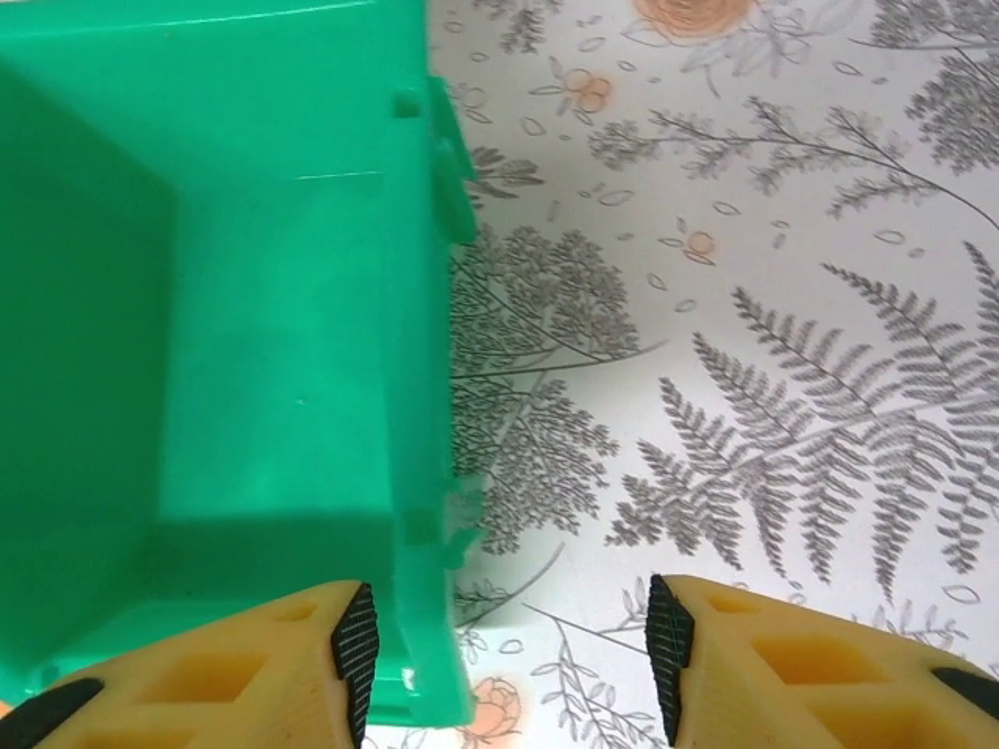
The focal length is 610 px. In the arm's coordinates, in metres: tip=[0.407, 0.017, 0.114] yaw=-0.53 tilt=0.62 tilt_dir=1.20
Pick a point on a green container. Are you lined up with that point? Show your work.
Green container: at (234, 206)
Going straight down, the gripper lands at: (543, 543)
Offset right in the picture ≈ -0.106 m
Offset up in the picture ≈ 0.116 m
Picture right, in the arm's axes = (cos(yaw), sin(yaw)) = (cos(-0.53), sin(-0.53)) = (0.863, -0.506)
Picture up, in the arm's axes = (-sin(yaw), cos(yaw)) = (0.506, 0.863)
Move = offset right · picture right + offset up · picture up = -0.106 · (0.863, -0.506) + 0.116 · (0.506, 0.863) = (-0.033, 0.154) m
Target = tip + move = (0.407, 0.017) + (-0.033, 0.154) = (0.374, 0.171) m
Distance to move = √((-0.033)² + 0.154²) = 0.157 m
Lined up (within 0.02 m)? 0.157 ≥ 0.02, so no
